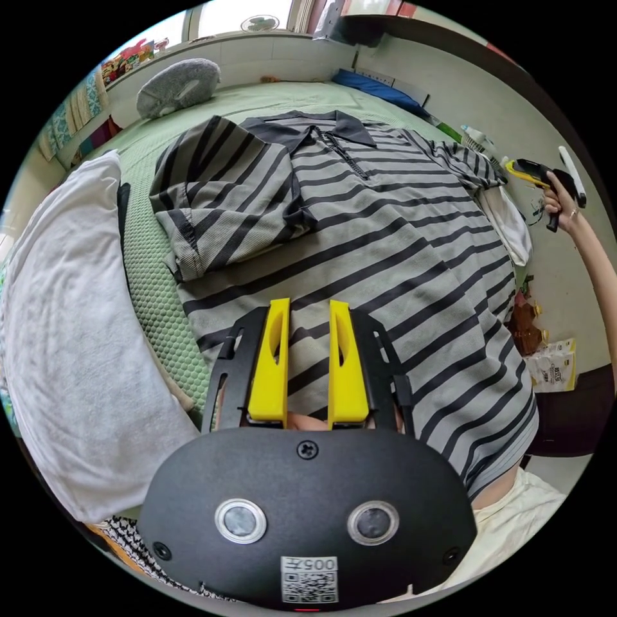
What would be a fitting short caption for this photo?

Striped shirt laid out on a bed

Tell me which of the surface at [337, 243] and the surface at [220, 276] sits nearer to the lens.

Looks like the surface at [220, 276].

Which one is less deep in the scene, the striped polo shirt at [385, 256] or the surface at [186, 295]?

That would be the surface at [186, 295].

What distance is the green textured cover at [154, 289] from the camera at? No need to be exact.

Roughly 5 inches.

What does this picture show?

A fisheye view from a black gripper with yellow jaws shows a grey and black striped polo shirt spread on a green bed cover, with white fabric to the left and a person's hand holding another device on the right.

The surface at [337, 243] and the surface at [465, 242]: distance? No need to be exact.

Somewhere around 8 inches.

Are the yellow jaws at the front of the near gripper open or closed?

The yellow jaws are open, with a gap between them.

